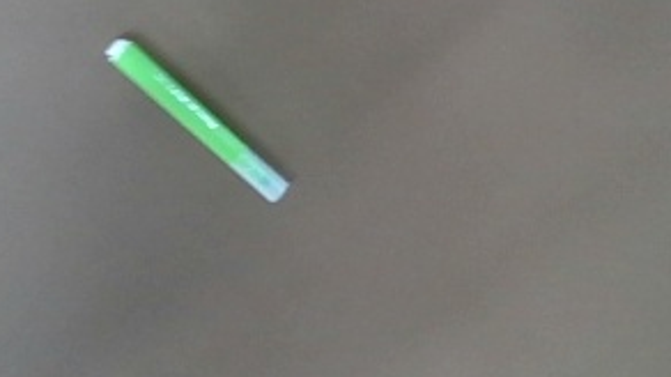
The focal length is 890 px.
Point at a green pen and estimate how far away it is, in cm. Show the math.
Pixel: (196, 118)
Opposite edges: (115, 43), (280, 197)
Apparent size = √((280 - 115)² + (197 - 43)²) = 226 px
Physical size ≈ 13.4 cm
Depth = focal length × physical size / apparent size = 890 × 13.4 / 226 = 52.8 cm
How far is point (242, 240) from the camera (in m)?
0.55
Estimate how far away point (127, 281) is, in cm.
57.0
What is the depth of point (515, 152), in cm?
51.5
